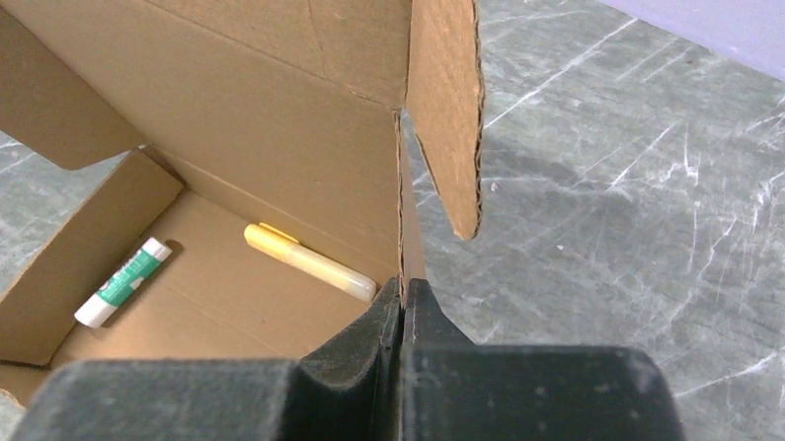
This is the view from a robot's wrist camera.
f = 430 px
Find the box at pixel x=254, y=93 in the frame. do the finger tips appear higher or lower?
The finger tips are lower in the frame.
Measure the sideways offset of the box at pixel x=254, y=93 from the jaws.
Taken left-right from the claw, the box is located 6.4 centimetres left.
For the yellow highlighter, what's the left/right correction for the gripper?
Relative to the jaws, the side-to-side position of the yellow highlighter is 12.5 centimetres left.
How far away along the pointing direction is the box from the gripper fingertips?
The approach depth from the fingertips to the box is about 7.3 centimetres.
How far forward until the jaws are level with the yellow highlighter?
Along where the gripper points, the separation between its tips and the yellow highlighter is 13.9 centimetres.
